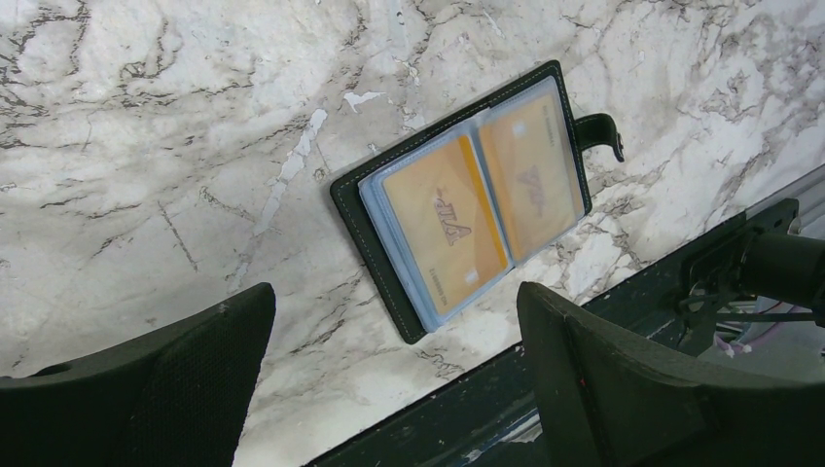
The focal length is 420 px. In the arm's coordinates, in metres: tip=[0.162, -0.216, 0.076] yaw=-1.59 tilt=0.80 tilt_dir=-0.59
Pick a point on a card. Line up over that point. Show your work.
Card: at (437, 194)
Spot straight below the gripper: (332, 250)
Offset right in the picture ≈ 0.053 m
Offset up in the picture ≈ 0.025 m
Picture right, in the arm's axes = (cos(yaw), sin(yaw)) = (cos(-1.59), sin(-1.59)) = (-0.019, -1.000)
Picture up, in the arm's axes = (-sin(yaw), cos(yaw)) = (1.000, -0.019)
Move = offset right · picture right + offset up · picture up = 0.053 · (-0.019, -1.000) + 0.025 · (1.000, -0.019) = (0.024, -0.053) m
New position = tip + move = (0.162, -0.216) + (0.024, -0.053) = (0.186, -0.269) m
Length of the move = √(0.024² + (-0.053)²) = 0.058 m
Lined up before moving (within 0.02 m)? 0.058 ≥ 0.02, so no
